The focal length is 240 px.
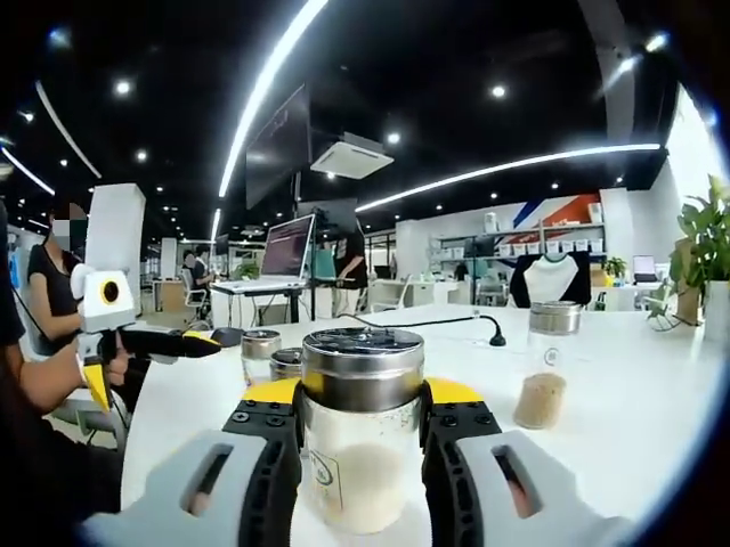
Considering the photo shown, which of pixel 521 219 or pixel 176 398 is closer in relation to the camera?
pixel 176 398

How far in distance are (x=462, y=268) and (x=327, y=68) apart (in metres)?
4.667

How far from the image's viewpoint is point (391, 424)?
0.082 m

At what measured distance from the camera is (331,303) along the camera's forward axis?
2373 millimetres

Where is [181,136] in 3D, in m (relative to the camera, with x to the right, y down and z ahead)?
(-2.674, -2.030, 2.366)

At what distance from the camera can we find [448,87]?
78.98 inches

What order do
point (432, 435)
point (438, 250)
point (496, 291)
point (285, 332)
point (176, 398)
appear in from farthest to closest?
point (438, 250) > point (496, 291) > point (285, 332) > point (176, 398) > point (432, 435)

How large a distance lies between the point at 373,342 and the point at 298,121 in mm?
830

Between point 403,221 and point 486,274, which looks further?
point 403,221

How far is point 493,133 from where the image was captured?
2.737 meters

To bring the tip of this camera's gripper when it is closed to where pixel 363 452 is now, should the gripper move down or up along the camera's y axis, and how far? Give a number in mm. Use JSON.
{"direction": "down", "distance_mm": 19}

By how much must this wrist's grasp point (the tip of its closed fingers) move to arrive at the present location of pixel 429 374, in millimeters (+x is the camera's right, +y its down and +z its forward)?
(89, 97, 202)

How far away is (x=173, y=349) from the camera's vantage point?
0.639 feet

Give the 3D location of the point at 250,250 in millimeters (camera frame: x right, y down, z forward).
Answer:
(-2878, -588, 5699)

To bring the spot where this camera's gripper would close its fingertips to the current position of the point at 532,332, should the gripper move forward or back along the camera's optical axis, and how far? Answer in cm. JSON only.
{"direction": "forward", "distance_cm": 4.9}

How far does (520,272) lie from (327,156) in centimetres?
286.7

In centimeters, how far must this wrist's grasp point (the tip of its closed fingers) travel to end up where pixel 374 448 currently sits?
5.1

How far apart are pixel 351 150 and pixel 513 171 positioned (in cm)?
318.5

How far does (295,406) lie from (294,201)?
0.968 metres

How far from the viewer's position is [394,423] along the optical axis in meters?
0.082

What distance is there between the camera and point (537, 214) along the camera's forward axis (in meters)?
3.975

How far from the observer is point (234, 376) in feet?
0.976

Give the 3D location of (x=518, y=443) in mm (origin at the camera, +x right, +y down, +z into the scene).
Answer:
(45, 49, 45)

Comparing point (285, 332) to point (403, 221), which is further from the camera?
point (403, 221)

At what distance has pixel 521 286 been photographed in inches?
39.37

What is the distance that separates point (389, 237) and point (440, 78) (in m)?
4.094

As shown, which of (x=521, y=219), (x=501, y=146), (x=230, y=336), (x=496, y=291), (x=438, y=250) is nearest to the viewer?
(x=230, y=336)
